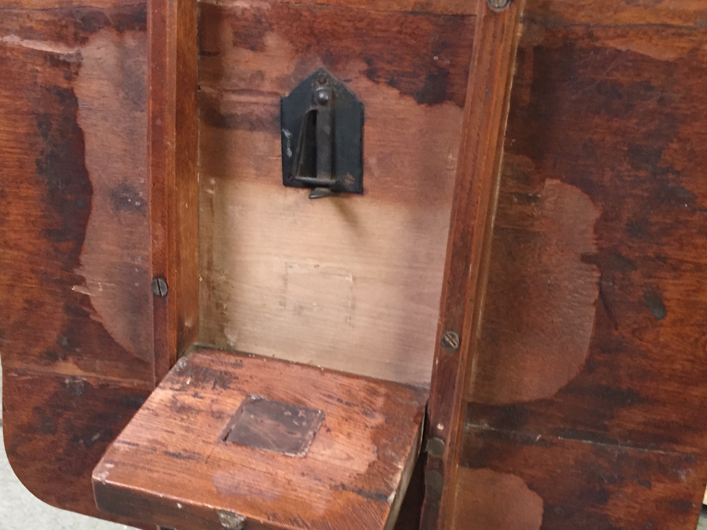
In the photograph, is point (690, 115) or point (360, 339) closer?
point (690, 115)

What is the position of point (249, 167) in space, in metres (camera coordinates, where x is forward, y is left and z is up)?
(0.73, 0.10, 0.09)

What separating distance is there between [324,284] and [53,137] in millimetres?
319

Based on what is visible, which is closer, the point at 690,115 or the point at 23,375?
the point at 690,115

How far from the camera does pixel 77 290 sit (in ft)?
2.71

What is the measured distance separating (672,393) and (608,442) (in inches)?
3.0

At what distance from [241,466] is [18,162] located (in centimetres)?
41

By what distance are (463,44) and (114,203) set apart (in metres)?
0.38

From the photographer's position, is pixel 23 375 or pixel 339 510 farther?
pixel 23 375

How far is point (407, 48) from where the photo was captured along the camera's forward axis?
66 centimetres

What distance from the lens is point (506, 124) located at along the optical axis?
0.64 metres

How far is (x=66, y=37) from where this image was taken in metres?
0.74

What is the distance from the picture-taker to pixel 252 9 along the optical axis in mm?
681

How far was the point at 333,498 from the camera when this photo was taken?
2.02 feet

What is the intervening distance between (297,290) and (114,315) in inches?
8.5

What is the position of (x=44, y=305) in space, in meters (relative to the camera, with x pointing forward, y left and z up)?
(0.85, 0.35, -0.05)

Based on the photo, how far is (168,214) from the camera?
716mm

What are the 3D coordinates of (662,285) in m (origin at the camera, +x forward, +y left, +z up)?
(0.66, -0.27, -0.02)

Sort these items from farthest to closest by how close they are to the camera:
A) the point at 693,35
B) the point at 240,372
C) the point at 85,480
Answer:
the point at 85,480 > the point at 240,372 > the point at 693,35

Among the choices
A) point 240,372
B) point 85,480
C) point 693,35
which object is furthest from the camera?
point 85,480

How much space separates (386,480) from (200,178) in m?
0.34

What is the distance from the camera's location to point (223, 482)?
631 millimetres

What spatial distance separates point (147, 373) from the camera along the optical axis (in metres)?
0.84
